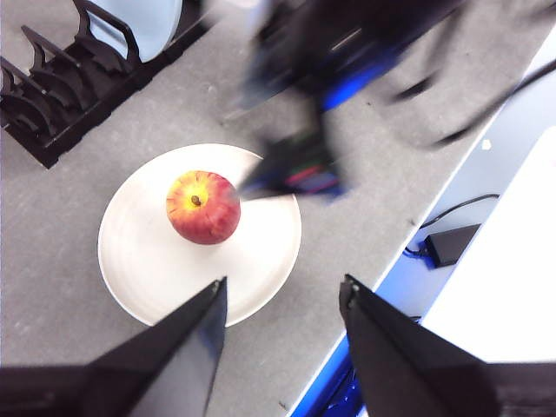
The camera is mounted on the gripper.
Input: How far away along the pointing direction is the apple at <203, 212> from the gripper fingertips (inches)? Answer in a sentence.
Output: The approach-axis offset between the TCP and the apple at <203, 212> is 8 inches.
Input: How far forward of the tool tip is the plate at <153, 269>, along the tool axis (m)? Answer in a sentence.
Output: Measured along the approach axis, the fingertips are short of the plate at <153, 269> by 0.23 meters.
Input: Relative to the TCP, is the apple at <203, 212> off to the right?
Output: no
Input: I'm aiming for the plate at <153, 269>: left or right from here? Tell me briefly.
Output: The plate at <153, 269> is positioned to the gripper's left.
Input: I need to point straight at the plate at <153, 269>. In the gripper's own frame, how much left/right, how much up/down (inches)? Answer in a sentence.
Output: It's 5 inches to the left and 5 inches down in the gripper's frame.
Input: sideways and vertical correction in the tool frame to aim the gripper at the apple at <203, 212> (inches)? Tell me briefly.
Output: Shift 3 inches to the left and 2 inches down.
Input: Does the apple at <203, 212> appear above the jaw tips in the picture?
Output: Yes.
